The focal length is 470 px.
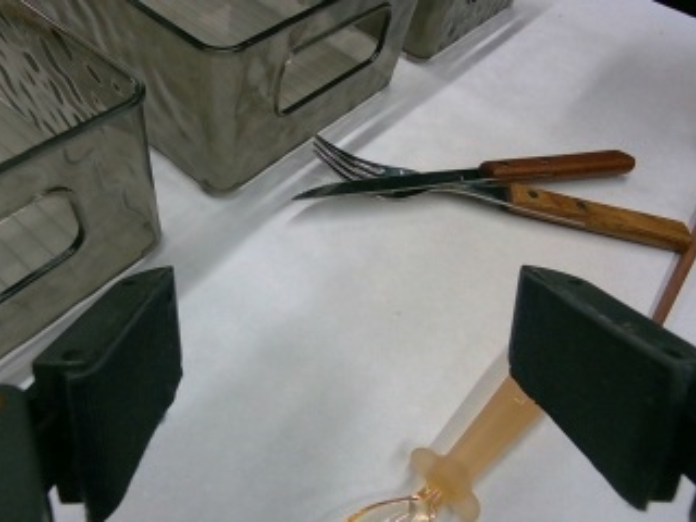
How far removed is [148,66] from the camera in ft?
0.605

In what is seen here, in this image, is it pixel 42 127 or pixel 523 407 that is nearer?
pixel 523 407

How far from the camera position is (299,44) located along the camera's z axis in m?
0.189

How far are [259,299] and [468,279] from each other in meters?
0.097

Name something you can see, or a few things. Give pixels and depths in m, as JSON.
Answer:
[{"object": "translucent amber plastic spoon", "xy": [473, 451], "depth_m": 0.168}]

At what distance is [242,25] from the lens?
1.007 feet

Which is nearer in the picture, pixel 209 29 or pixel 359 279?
pixel 359 279

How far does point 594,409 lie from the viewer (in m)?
0.080

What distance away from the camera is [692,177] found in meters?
0.307

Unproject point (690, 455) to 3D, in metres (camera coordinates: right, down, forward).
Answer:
(0.047, 0.027, 0.069)

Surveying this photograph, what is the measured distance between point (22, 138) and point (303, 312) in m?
0.161

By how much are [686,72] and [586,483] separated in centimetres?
35.3

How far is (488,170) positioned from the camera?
0.253 m

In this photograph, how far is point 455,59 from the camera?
33.4cm

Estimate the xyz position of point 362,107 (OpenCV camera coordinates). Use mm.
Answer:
(8, -91, 281)

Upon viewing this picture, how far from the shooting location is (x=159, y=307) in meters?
0.084

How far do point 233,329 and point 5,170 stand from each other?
0.096 m

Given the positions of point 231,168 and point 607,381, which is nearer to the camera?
point 607,381
